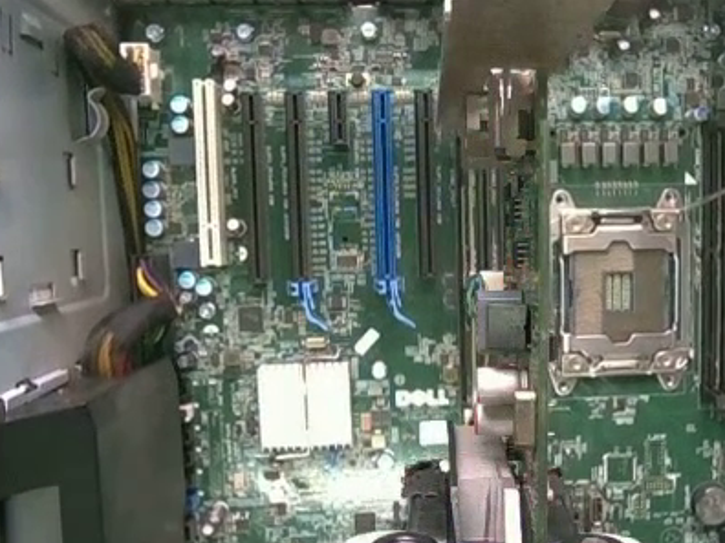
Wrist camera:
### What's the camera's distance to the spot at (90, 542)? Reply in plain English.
Relative to the camera, the spot at (90, 542) sits at a depth of 245 millimeters.

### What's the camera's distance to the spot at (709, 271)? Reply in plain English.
Relative to the camera, the spot at (709, 271) sits at a depth of 347 millimeters.

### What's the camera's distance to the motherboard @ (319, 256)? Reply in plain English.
Relative to the camera, the motherboard @ (319, 256) sits at a depth of 355 millimeters.

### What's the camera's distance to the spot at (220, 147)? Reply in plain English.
Relative to the camera, the spot at (220, 147) sits at a depth of 348 millimeters.

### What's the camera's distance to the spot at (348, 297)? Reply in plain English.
Relative to the camera, the spot at (348, 297) sits at a depth of 356 millimeters.

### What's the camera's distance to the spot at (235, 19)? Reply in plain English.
Relative to the camera, the spot at (235, 19) sits at a depth of 351 millimeters.

